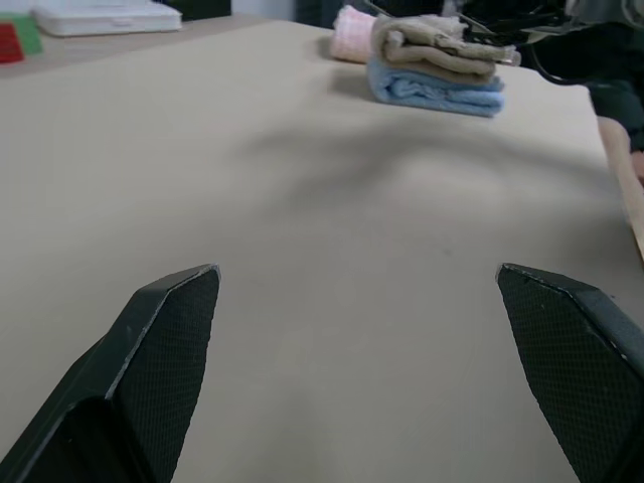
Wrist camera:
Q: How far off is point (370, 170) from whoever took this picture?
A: 0.312 m
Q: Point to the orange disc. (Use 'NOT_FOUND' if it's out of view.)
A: NOT_FOUND
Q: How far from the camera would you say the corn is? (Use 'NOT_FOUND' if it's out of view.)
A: NOT_FOUND
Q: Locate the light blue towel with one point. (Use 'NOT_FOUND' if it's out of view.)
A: (435, 92)
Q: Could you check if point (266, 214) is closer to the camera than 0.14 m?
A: no
